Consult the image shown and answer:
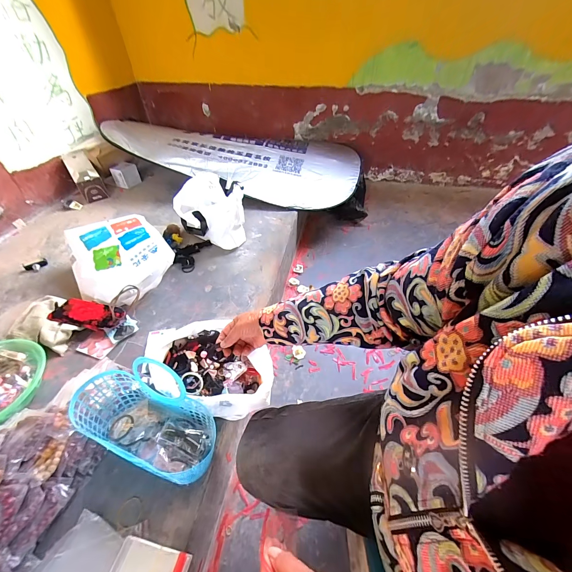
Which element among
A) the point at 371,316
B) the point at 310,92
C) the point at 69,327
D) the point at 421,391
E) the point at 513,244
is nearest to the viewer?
the point at 513,244

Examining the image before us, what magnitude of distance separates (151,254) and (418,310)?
2.834ft

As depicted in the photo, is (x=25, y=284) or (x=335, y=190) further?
(x=335, y=190)

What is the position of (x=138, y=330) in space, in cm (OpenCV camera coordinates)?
(-44.1, 13.2, 82.4)

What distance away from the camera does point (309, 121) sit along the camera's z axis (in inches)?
71.52

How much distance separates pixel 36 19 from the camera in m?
1.302

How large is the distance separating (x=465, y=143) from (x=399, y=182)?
1.384 ft

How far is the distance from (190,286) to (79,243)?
39.2 centimetres

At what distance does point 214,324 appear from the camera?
2.265ft

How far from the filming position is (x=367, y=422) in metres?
0.403

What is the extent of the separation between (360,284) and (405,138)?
173.2cm

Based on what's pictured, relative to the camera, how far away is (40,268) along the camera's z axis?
1033 mm

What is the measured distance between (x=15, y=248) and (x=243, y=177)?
103.8 cm

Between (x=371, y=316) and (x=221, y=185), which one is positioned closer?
(x=371, y=316)

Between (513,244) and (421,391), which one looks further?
(421,391)

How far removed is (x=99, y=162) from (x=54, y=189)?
25.9 centimetres

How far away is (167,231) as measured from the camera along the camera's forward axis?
1172 mm

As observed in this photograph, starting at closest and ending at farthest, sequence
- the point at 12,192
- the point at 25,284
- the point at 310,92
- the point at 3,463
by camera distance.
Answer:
the point at 3,463, the point at 25,284, the point at 12,192, the point at 310,92

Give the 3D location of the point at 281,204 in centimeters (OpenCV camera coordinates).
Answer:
(-2.2, -40.6, 136.3)

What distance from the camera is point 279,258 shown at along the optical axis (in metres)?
1.083

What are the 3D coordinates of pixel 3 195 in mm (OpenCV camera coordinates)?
(-1232, -393, 1201)

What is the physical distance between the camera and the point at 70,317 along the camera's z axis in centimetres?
80.1

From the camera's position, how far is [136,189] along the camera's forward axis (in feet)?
5.037
